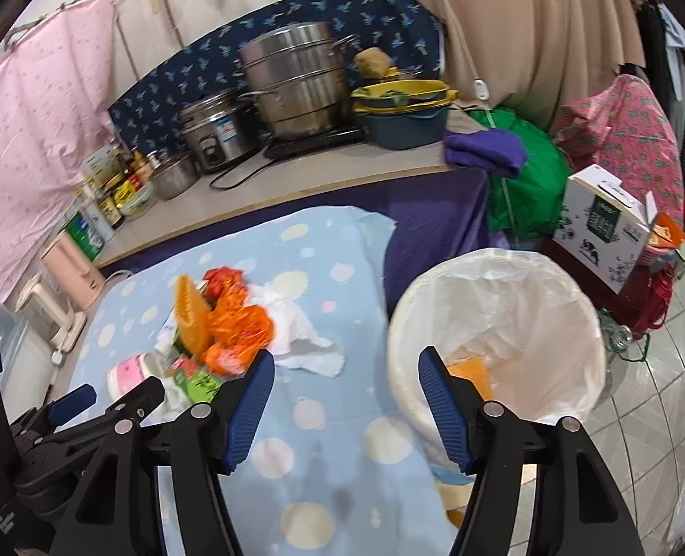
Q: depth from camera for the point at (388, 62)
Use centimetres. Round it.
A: Its depth is about 64 cm.
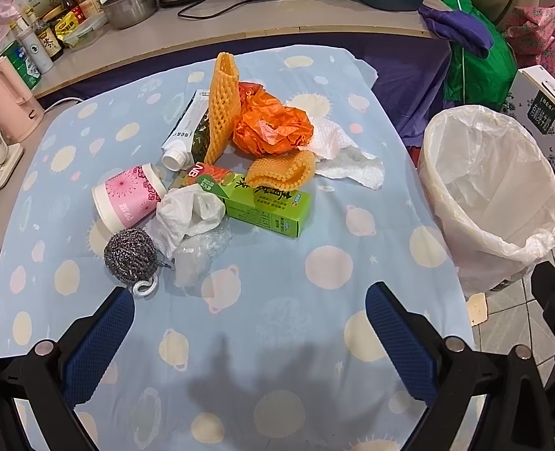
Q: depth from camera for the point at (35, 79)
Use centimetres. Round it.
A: Its depth is about 57 cm.
